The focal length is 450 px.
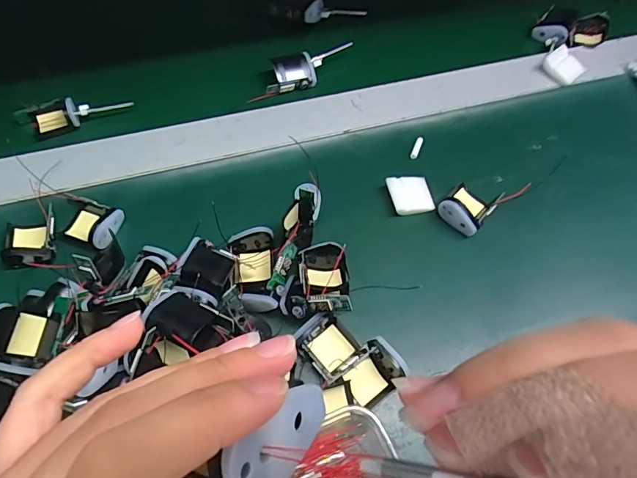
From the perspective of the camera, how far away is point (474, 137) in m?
0.438

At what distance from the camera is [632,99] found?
491 millimetres

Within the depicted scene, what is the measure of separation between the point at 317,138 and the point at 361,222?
0.097 meters

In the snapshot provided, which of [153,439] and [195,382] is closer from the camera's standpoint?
[153,439]

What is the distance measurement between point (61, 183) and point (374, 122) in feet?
0.938

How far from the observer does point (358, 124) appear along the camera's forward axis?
43.5 cm

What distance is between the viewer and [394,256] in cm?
37.3

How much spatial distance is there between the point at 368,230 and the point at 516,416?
300 millimetres

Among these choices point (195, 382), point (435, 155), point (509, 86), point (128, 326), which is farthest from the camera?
point (509, 86)

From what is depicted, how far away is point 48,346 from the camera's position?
0.293 m

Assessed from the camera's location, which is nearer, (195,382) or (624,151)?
(195,382)

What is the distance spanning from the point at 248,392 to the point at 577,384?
6.3cm

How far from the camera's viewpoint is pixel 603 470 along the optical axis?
66 mm

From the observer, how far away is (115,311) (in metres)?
0.294

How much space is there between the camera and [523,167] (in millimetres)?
431

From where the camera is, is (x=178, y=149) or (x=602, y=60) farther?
(x=602, y=60)

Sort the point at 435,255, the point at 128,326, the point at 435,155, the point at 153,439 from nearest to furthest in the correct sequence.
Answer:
the point at 153,439, the point at 128,326, the point at 435,255, the point at 435,155

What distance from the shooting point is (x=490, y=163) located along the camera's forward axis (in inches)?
16.94

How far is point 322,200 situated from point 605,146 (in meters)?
0.287

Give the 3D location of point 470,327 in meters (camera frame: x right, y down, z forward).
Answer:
(0.115, 0.067, 0.354)

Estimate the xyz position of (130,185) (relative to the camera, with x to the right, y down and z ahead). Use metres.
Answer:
(-0.162, -0.046, 0.380)

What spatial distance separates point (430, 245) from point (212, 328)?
0.625 feet

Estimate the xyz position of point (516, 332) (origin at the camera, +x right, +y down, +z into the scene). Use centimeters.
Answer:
(15.0, 7.1, 35.7)
